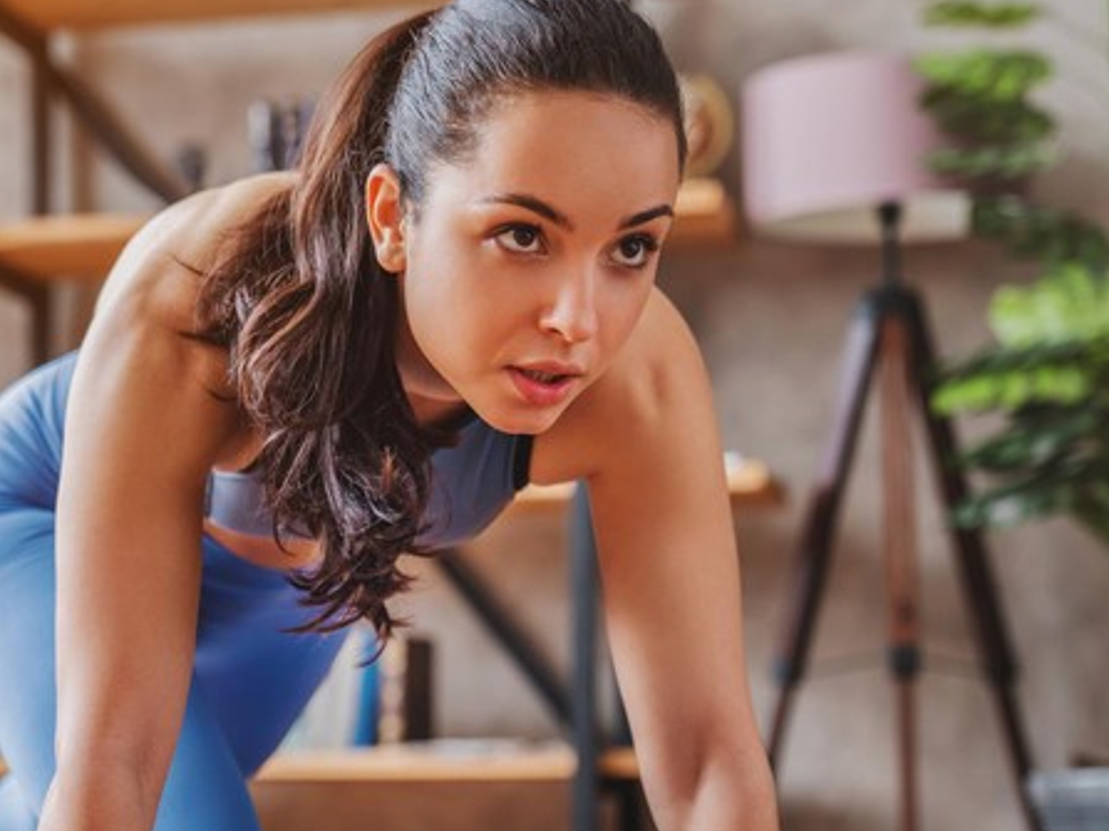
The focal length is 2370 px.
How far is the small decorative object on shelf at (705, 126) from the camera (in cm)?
383.4
